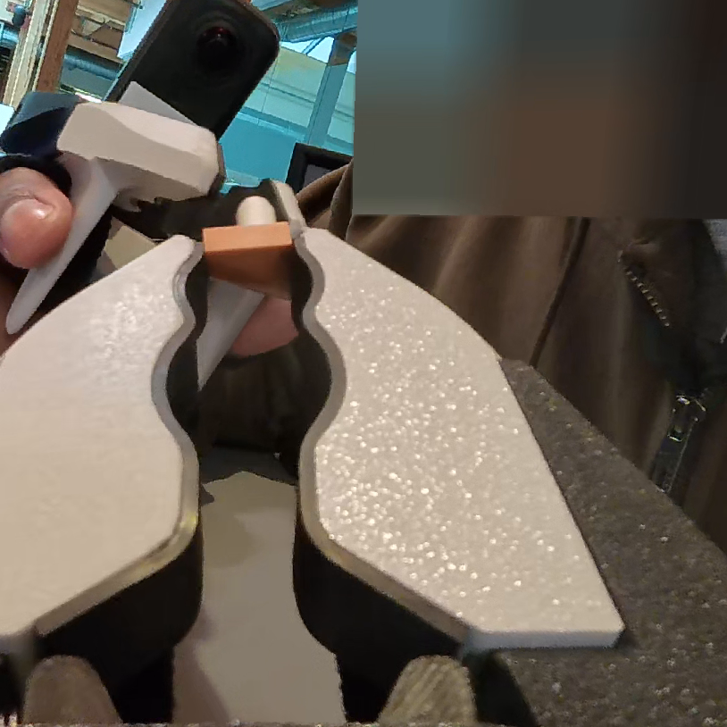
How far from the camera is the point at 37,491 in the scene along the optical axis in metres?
0.073

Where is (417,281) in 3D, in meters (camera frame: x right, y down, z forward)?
(0.021, -0.043, 0.358)

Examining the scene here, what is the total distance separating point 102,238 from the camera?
7.07 inches

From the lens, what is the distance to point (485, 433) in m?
0.088

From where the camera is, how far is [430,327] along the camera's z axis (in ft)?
0.340

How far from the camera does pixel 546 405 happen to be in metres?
0.093

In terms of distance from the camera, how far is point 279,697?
0.889 ft

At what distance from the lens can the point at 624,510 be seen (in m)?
0.081

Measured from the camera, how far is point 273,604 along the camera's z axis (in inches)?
12.88

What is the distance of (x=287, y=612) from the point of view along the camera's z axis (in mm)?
327
